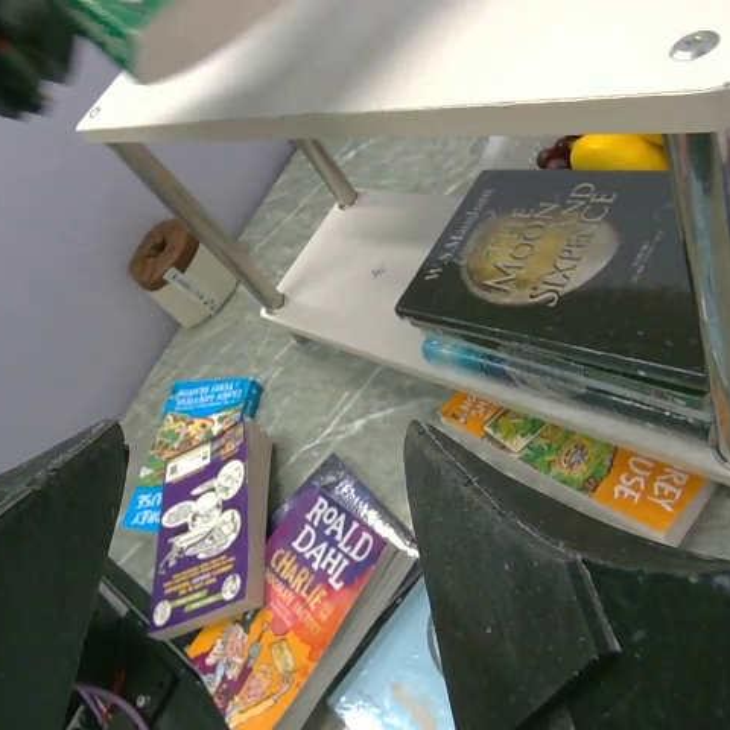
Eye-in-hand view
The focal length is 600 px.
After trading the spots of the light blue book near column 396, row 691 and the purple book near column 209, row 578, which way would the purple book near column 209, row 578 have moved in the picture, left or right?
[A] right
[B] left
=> [A]
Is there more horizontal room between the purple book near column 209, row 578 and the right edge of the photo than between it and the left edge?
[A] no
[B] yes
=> [B]
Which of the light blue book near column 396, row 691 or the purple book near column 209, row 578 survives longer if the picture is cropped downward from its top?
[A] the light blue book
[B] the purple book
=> [A]
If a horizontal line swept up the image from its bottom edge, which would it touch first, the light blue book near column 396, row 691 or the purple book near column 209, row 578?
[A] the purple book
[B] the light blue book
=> [B]
